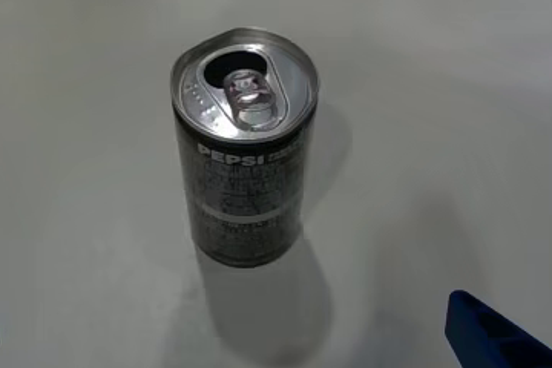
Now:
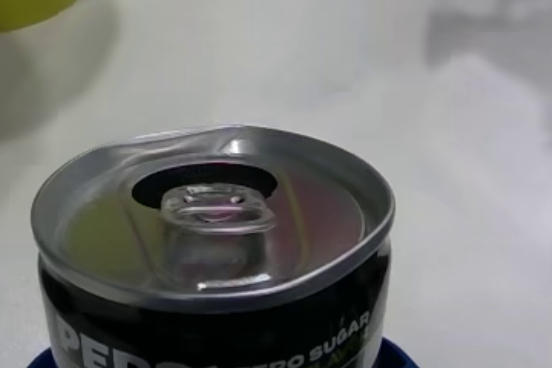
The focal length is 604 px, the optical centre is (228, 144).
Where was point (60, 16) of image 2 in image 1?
out of view
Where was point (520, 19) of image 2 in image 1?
out of view
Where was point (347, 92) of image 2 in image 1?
out of view
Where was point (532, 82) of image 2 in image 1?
out of view
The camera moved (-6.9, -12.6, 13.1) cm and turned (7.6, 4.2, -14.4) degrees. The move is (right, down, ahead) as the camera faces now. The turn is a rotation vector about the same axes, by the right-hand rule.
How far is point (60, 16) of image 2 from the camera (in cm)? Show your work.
Match in image 1: out of view, so can't triangulate
Depth by eye ≈ 37.7 cm
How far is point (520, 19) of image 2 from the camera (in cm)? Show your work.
Match in image 1: out of view, so can't triangulate
Depth by eye ≈ 48.9 cm
